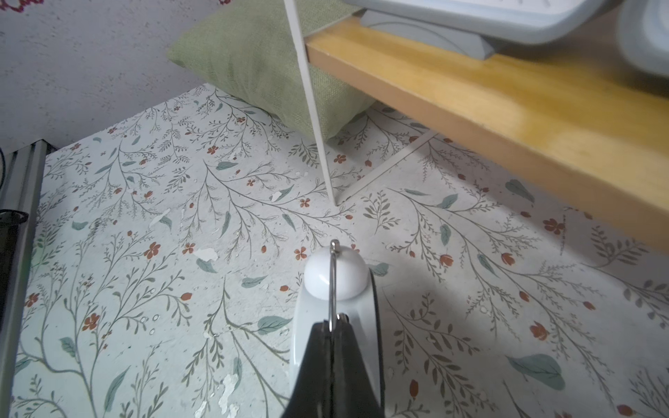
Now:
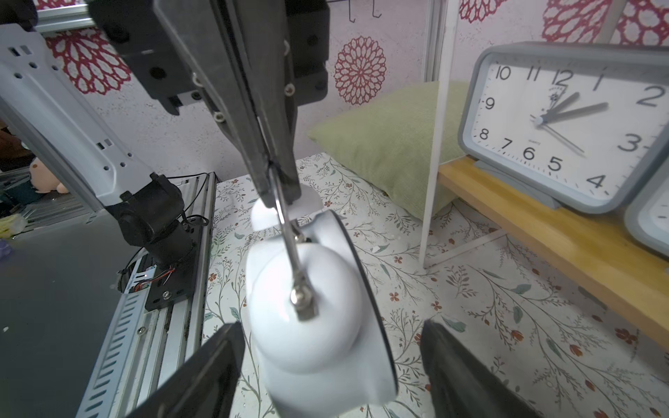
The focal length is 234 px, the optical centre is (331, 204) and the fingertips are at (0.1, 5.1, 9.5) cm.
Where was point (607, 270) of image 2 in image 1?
[576, 139]
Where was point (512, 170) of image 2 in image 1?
[411, 6]
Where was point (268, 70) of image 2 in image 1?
out of view
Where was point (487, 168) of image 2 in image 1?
[380, 20]
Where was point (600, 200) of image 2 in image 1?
[561, 13]
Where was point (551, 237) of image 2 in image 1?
[484, 105]
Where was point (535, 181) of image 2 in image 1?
[449, 13]
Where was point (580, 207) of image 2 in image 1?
[527, 37]
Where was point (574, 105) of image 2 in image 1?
out of view
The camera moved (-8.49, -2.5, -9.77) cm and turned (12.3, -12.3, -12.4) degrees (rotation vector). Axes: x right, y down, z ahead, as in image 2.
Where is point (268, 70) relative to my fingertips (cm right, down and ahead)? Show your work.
Match in image 1: out of view, so can't triangulate
Depth by eye ≈ 8.3 cm
Right of the camera ≈ -2.3 cm
Down from the camera ≈ -4.5 cm
From the fingertips = (right, down, depth) - fingertips = (-2.3, -4.5, 8.3) - (0.1, 5.1, 9.5) = (-2.4, -9.6, -1.2) cm
Between the fingers? no
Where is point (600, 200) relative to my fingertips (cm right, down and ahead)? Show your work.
Match in image 1: (561, 13)
Lens distortion: small
With the camera's turn undone = (561, 13) rotated by (-12.3, 12.3, 12.4) degrees = (682, 108)
Disparity in y = 108 - 200 = -92 px
Pixels from centre = 108 - 204 = -96 px
Depth = (focal length * move down - pixels from centre * move ahead) / disparity = (234 * (-2.5) - (-96) * (-9.77)) / (-92) = (-585 - 937.92) / (-92) = -1522.92 / (-92) = 16.6 cm
Right of the camera = (x - centre x) * depth / focal length = (600 - 331) * 16.6 / 234 = 19.1 cm
Down from the camera = (y - centre y) * depth / focal length = (200 - 204) * 16.6 / 234 = -0.3 cm
From the fingertips = (right, down, depth) - fingertips = (19.1, -0.3, 16.6) - (0.1, 5.1, 9.5) = (19.0, -5.4, 7.1) cm
Between the fingers? no
